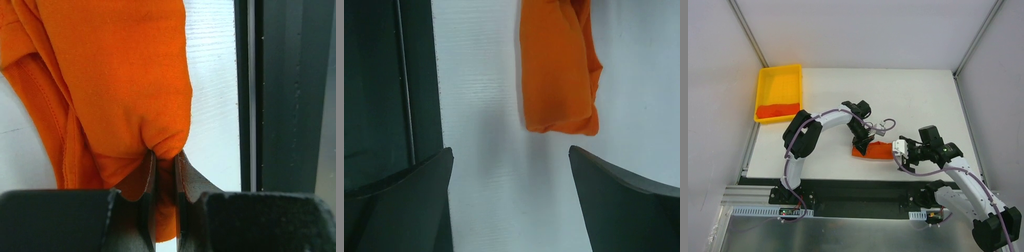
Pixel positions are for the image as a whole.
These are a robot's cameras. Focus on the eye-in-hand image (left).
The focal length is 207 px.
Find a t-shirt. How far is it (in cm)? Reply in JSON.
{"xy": [110, 78], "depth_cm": 11.5}
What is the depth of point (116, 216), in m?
0.042
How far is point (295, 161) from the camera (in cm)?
29.7
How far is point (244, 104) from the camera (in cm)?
22.7
